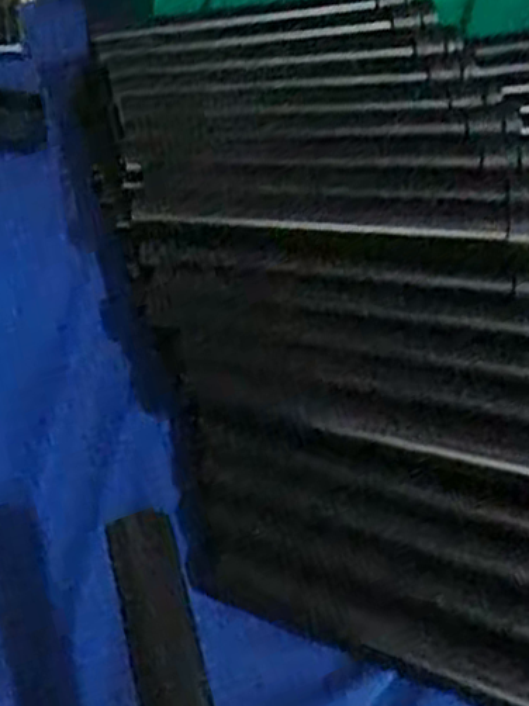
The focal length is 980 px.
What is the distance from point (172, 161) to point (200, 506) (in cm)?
24.9

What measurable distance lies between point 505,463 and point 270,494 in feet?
0.38

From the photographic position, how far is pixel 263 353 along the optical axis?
516 millimetres

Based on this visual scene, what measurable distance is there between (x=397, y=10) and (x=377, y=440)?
1.306 feet

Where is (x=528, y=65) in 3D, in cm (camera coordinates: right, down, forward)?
(18.9, -20.6, 74.2)

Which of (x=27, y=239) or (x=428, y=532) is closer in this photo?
(x=428, y=532)

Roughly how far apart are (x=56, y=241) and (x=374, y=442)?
241 millimetres

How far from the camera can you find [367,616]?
0.45 m

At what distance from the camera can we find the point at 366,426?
0.49 m

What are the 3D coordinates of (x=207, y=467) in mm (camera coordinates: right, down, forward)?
(-28, 56, 475)

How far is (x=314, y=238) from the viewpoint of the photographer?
56.9 cm

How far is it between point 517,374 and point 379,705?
190 millimetres

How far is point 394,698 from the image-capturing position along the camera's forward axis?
1.394ft

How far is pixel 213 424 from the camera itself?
490mm

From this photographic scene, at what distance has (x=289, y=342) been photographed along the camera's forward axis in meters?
0.52

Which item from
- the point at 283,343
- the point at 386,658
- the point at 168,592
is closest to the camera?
the point at 168,592

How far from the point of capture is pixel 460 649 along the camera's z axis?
43.9 centimetres

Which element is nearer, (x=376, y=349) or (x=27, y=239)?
(x=376, y=349)

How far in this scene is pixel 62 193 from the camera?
61.8 centimetres

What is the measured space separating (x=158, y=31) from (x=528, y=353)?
367 mm

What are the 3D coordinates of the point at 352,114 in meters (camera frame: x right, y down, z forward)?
(0.055, -0.150, 0.642)

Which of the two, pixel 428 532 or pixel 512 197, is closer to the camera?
pixel 428 532

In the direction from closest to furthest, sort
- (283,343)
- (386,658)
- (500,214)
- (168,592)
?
(168,592) < (386,658) < (283,343) < (500,214)
